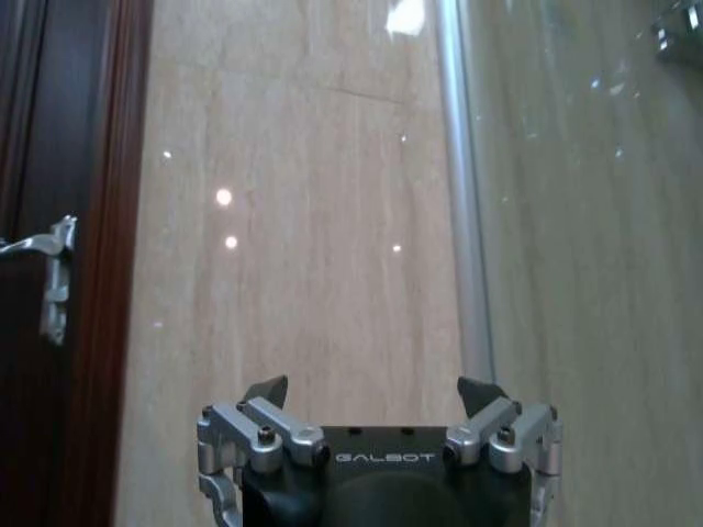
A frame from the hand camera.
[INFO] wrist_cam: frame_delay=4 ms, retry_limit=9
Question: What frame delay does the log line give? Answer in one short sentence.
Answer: The frame delay is 4 ms.

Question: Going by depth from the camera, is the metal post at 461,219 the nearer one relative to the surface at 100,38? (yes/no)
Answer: No

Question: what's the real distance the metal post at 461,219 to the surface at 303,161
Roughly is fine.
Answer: About 30cm.

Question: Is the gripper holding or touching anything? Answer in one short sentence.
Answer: No, the gripper is open and isn't holding or touching anything.

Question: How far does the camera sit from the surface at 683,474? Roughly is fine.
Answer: Close to 73cm.

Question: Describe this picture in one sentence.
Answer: An open robot gripper points toward a shiny beige stone-like wall, with a dark wooden door and silver handle on the left and a vertical metal strip with a glossy, see-through-looking panel on the right.

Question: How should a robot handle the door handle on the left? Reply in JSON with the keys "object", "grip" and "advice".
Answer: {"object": "silver lever door handle", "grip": "close the fingers gently around the lever", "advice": "Turn the lever slowly, then move the door smoothly without forcing it."}

